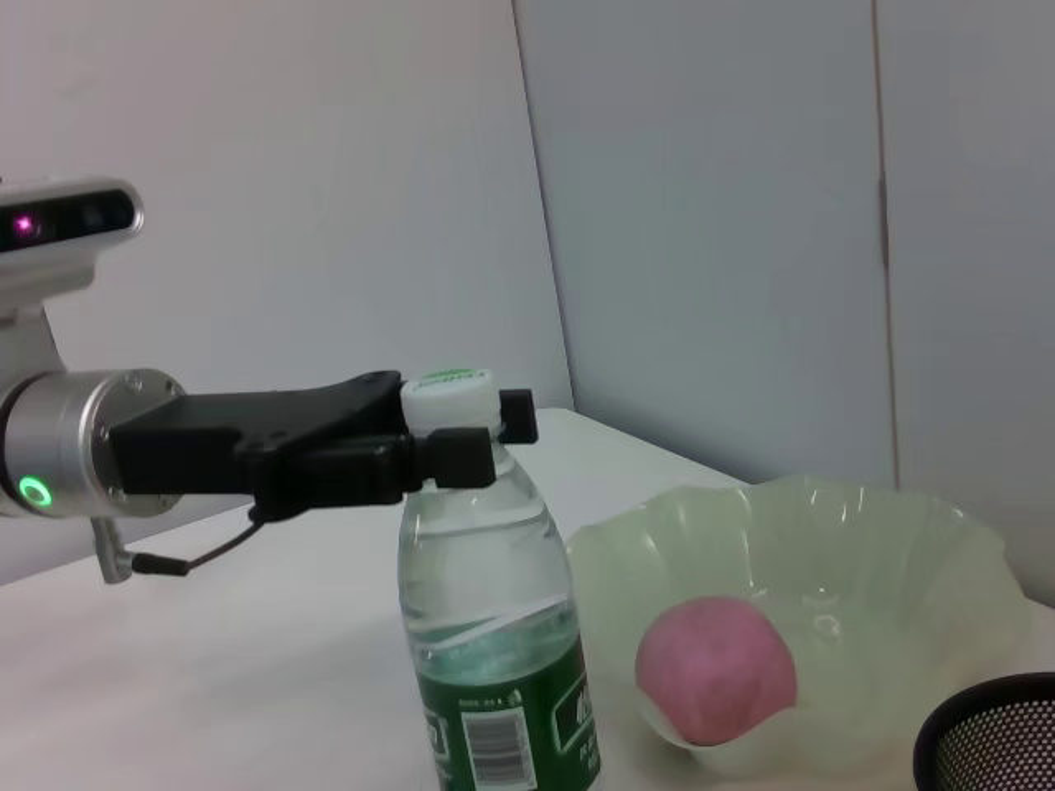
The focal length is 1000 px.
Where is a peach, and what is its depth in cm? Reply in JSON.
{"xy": [719, 666], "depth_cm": 39.9}
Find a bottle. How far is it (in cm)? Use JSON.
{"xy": [490, 633], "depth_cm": 33.3}
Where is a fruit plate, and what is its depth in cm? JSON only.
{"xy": [890, 544], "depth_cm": 49.5}
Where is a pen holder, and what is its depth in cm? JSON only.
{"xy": [989, 732], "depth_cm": 28.1}
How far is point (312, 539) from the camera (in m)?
0.70
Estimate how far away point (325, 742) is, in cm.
47.7
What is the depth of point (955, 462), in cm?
52.9
